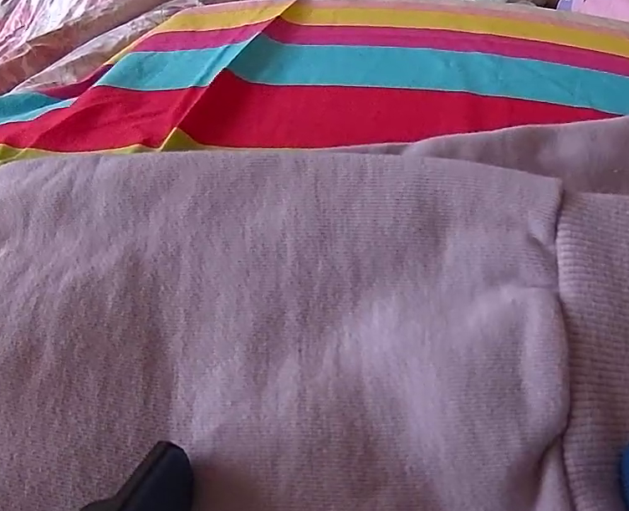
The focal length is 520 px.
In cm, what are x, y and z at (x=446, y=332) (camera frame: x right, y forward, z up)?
(3.0, 11.6, -1.8)

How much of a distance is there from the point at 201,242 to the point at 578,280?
99 millimetres

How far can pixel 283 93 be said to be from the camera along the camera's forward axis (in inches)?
10.97

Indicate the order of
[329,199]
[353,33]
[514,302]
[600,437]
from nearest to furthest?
[600,437], [514,302], [329,199], [353,33]

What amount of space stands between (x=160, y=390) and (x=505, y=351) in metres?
0.080

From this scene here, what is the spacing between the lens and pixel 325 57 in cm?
31.2

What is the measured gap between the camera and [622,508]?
0.267 feet

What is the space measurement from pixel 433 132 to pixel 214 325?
15.6 cm

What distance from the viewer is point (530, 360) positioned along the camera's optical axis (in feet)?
0.330

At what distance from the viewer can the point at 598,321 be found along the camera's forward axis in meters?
0.105

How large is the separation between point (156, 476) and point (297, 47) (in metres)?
0.298

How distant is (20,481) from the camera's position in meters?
0.100

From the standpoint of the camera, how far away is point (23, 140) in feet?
0.905

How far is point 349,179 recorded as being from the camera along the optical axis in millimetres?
145

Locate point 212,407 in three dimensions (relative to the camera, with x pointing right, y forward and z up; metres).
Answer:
(-0.024, 0.113, -0.034)

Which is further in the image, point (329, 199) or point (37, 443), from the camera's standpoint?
point (329, 199)

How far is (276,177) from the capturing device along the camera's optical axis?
0.150 metres

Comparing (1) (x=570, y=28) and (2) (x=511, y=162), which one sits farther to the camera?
(1) (x=570, y=28)

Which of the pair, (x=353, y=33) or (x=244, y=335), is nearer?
(x=244, y=335)

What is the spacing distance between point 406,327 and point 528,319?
29mm

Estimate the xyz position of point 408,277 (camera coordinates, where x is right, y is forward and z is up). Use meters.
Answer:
(0.024, 0.128, -0.005)

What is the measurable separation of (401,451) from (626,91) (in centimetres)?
28.4

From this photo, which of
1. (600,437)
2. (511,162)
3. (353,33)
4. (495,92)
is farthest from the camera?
(353,33)
